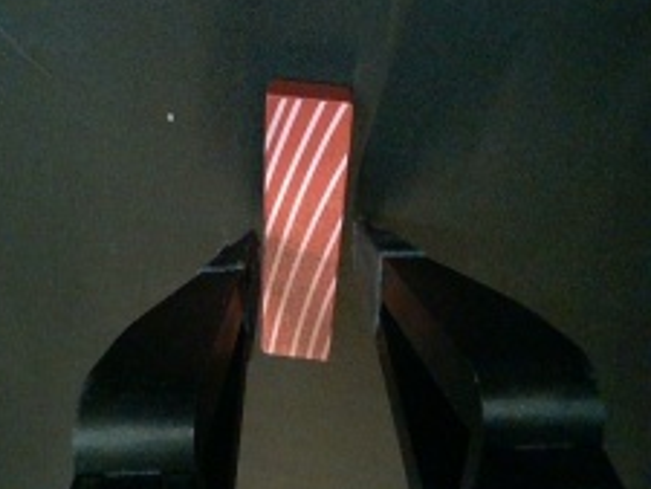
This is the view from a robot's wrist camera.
Query: Estimate the salmon's real width, not how big it looks in the image. (Unit: cm)
Result: 2.2 cm
Query: distance camera the salmon
(Unit: cm)
Result: 12.6 cm
